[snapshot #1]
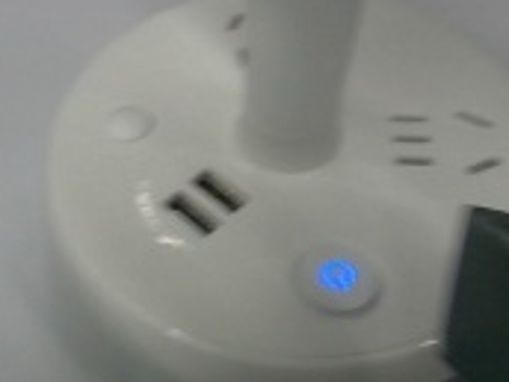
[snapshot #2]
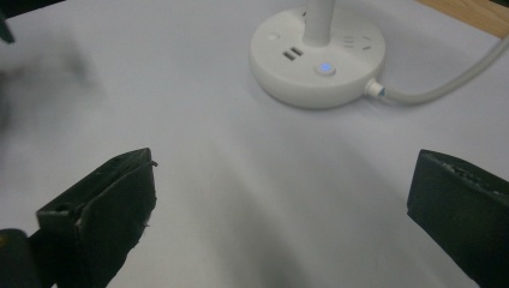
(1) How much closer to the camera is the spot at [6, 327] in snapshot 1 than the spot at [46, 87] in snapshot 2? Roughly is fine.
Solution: 0.11 m
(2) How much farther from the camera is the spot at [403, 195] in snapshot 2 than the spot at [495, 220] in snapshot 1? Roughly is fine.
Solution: 0.08 m
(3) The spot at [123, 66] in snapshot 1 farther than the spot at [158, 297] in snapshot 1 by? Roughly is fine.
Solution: 0.04 m
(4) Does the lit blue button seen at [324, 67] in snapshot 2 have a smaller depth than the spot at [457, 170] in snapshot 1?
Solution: nope
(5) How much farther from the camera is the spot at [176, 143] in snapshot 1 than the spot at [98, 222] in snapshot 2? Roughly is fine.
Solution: 0.09 m
